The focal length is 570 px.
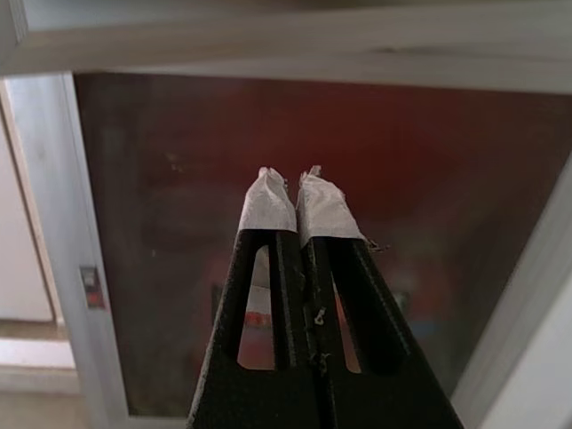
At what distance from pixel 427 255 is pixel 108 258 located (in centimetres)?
41.5

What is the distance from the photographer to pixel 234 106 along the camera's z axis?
60.4cm

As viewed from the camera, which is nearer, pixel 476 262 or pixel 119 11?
pixel 119 11

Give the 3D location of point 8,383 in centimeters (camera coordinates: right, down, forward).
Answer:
(-61.4, 37.3, 122.2)

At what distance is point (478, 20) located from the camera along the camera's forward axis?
500 millimetres

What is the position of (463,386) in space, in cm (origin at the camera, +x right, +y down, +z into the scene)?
(28.4, 27.9, 94.6)

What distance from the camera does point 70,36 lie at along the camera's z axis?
0.400m

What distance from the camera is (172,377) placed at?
92.4 centimetres

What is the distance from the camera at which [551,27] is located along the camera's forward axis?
0.522 metres

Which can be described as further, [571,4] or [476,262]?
[476,262]

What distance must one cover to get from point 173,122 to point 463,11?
0.999 ft

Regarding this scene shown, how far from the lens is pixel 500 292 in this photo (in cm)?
80.3

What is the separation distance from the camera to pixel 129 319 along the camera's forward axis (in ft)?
2.708

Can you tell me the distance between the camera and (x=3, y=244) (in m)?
1.010

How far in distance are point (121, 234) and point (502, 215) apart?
0.471m

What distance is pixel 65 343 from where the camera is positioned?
1156 mm

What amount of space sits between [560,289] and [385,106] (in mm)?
383

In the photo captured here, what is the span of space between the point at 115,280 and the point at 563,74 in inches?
23.10

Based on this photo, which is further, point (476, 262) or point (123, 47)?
point (476, 262)

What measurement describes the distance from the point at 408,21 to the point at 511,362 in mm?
618

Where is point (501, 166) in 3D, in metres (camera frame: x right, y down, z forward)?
(0.242, -0.054, 0.666)
